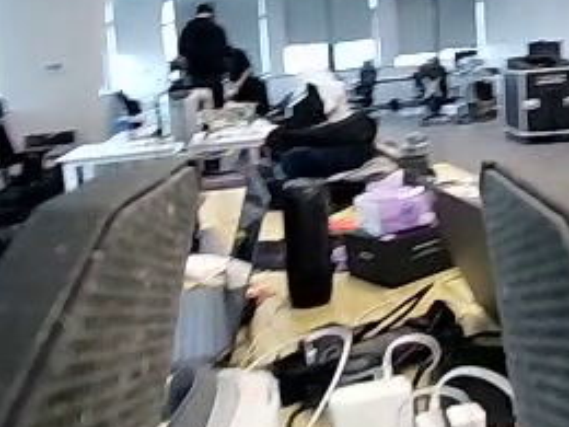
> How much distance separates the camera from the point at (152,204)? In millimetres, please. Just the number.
81
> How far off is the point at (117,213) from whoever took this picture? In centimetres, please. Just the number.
7.4
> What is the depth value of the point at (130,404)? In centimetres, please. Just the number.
7.8
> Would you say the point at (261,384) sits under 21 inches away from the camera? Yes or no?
no
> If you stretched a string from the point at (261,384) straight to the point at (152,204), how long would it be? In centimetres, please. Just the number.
65.1
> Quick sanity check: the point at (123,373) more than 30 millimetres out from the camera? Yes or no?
yes
